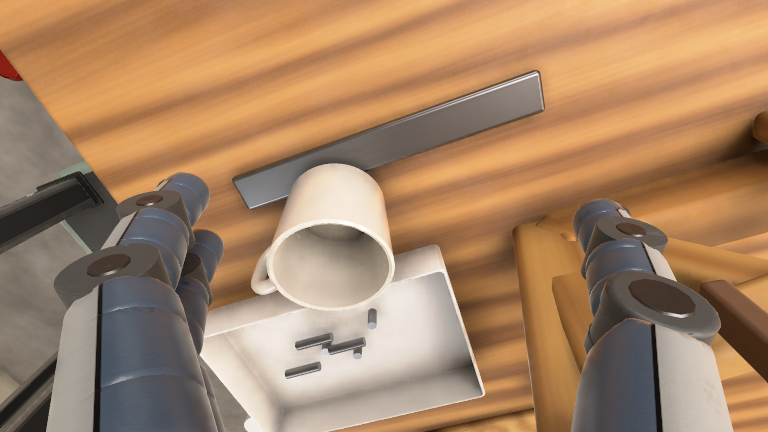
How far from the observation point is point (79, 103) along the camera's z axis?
0.278m

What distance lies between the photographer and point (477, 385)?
1.262ft

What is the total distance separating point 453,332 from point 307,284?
0.637ft

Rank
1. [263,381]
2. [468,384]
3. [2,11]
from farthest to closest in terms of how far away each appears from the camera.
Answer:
1. [263,381]
2. [468,384]
3. [2,11]

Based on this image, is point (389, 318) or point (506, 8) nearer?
point (506, 8)

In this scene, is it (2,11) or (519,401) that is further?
(519,401)

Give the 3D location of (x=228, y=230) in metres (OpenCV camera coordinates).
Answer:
(-0.151, 0.014, 0.331)

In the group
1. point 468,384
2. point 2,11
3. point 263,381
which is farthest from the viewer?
point 263,381

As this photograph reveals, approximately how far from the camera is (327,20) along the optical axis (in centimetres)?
25.3

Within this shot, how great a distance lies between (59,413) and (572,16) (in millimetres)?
327

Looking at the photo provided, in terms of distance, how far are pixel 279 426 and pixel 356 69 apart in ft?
1.385

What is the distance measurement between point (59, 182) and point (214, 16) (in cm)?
99.3

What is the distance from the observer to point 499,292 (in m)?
0.367

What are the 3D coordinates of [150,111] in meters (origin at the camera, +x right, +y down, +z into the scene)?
(-0.192, -0.086, 0.281)

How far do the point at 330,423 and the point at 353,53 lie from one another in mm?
399

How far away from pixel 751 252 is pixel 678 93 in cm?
20.3

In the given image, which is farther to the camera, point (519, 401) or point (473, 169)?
point (519, 401)

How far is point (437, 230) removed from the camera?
0.333 meters

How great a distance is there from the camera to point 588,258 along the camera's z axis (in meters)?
0.103

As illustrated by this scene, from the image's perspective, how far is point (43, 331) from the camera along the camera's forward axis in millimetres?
1516

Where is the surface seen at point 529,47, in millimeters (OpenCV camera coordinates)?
(112, -129, 262)

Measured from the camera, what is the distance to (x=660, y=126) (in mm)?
290

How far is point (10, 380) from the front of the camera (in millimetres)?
1639
